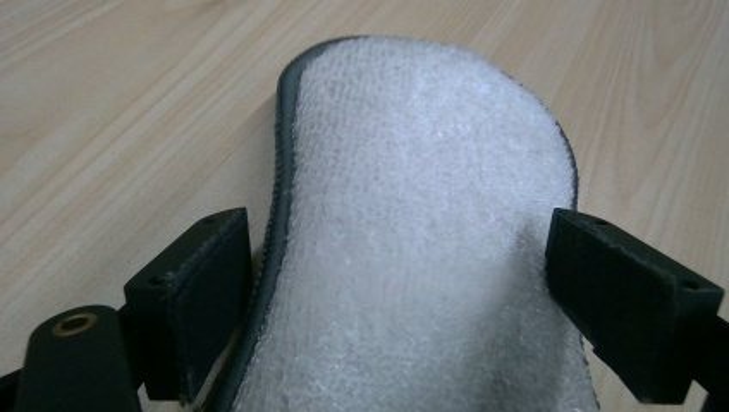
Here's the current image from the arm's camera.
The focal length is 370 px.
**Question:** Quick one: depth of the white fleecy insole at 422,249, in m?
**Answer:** around 0.09 m

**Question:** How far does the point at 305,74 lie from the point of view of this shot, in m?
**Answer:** around 0.12 m

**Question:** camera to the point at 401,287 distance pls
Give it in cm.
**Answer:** around 9 cm

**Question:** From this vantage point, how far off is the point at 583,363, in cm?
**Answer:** around 9 cm

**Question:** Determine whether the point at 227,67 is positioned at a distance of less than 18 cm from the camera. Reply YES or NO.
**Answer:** YES

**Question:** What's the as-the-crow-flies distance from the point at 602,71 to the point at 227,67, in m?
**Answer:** around 0.16 m

